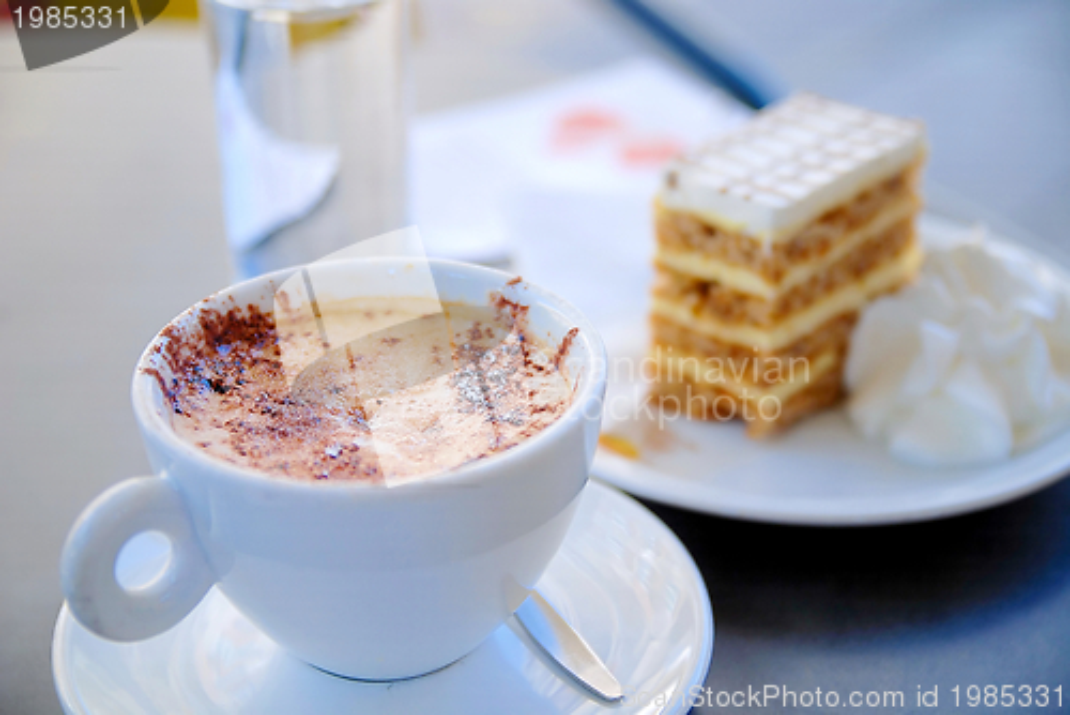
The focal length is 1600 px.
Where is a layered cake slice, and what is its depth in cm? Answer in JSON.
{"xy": [777, 257], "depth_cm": 47.1}
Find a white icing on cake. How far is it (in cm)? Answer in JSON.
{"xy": [790, 165], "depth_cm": 48.6}
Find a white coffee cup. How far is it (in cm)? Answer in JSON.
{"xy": [345, 534], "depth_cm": 29.8}
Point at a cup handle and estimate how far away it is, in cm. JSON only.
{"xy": [105, 551], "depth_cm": 30.3}
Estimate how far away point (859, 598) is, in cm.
37.5
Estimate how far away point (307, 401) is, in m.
0.333
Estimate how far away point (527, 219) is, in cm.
58.8
